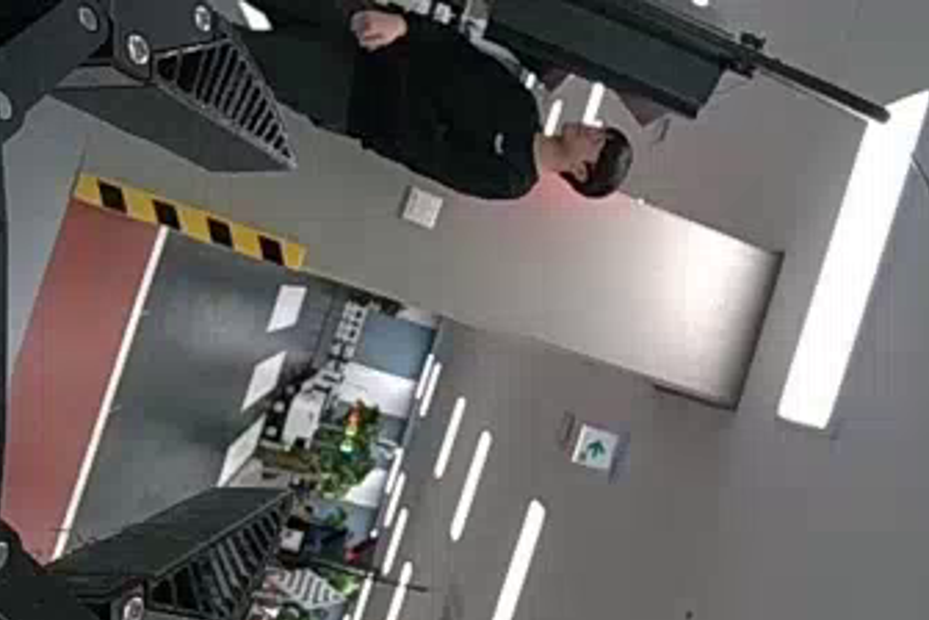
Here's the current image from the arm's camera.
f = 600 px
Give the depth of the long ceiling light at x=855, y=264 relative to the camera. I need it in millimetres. ~2116 millimetres.
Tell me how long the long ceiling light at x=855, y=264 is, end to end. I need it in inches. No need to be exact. ~48 inches.
